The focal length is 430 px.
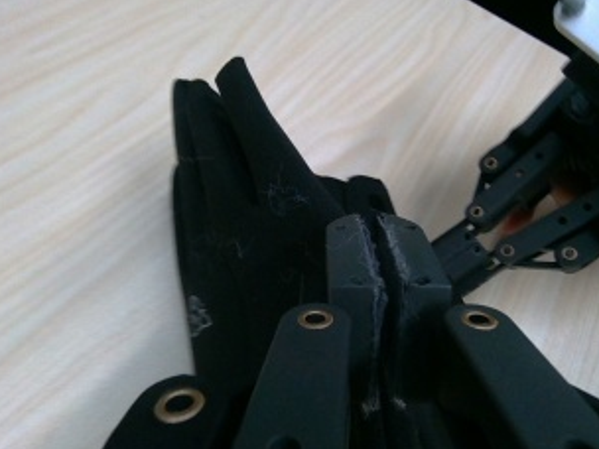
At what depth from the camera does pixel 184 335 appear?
0.182m

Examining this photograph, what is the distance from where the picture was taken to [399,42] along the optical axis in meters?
0.323

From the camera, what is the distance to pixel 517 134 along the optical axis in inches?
7.10

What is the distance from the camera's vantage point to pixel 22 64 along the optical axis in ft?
0.810

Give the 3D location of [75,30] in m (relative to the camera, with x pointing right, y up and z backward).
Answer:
(-0.134, 0.117, -0.268)

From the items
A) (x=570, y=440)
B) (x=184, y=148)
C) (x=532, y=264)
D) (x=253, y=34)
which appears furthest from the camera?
(x=253, y=34)

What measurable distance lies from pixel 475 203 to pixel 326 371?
146 mm

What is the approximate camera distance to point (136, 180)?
0.717 ft

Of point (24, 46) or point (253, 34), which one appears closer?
point (24, 46)

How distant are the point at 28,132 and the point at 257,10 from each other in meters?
0.176

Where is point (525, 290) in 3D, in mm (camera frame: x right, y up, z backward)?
(122, -36, -221)

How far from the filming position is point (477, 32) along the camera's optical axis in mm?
351

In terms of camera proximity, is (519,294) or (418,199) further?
(418,199)

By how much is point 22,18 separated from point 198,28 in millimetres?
100

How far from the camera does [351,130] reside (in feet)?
0.864

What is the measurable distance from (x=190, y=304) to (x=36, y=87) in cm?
15.5

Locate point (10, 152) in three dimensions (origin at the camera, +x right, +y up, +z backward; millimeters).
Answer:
(-138, 35, -216)

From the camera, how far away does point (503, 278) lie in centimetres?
22.3

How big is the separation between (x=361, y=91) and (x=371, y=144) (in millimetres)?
48

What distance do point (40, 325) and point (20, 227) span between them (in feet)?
0.158

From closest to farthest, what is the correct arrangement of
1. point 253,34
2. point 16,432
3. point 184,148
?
point 16,432, point 184,148, point 253,34

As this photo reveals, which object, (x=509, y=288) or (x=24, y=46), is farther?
(x=24, y=46)

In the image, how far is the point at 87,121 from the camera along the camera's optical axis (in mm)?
233
